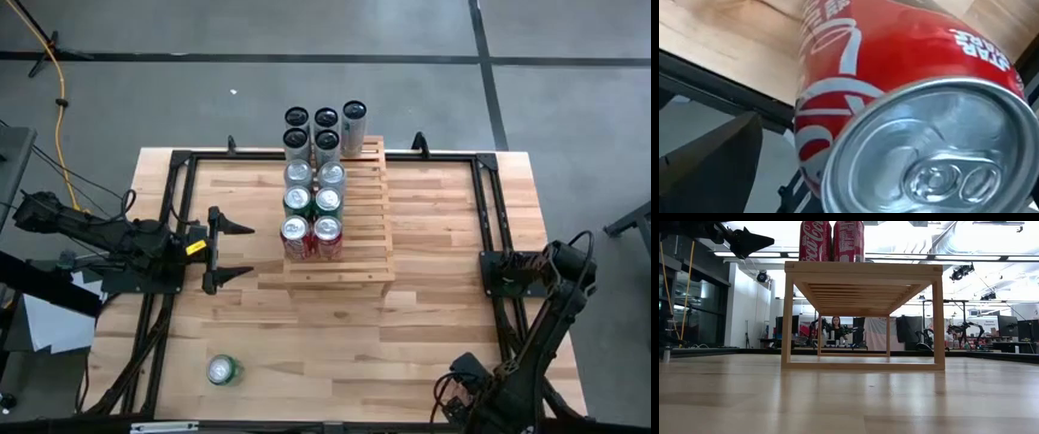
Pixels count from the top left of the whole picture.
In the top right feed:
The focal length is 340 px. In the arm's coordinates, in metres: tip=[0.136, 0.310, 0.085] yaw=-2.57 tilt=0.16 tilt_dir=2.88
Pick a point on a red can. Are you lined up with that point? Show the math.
Red can: at (908, 131)
Spot straight below the gripper: (895, 125)
Gap right in the picture ≈ -0.004 m
Gap up in the picture ≈ 0.020 m
Picture right, in the arm's axes = (cos(yaw), sin(yaw)) = (cos(-2.57), sin(-2.57)) = (-0.841, -0.541)
Picture up, in the arm's axes = (-sin(yaw), cos(yaw)) = (0.541, -0.841)
Move = gap right × picture right + gap up × picture up = -0.004 × (-0.841, -0.541) + 0.020 × (0.541, -0.841) = (0.014, -0.015) m
Target = tip + move = (0.136, 0.310) + (0.014, -0.015) = (0.150, 0.295) m
Length of the move = √(0.014² + (-0.015)²) = 0.021 m
Lined up (within 0.02 m)? 0.021 ≥ 0.02, so no
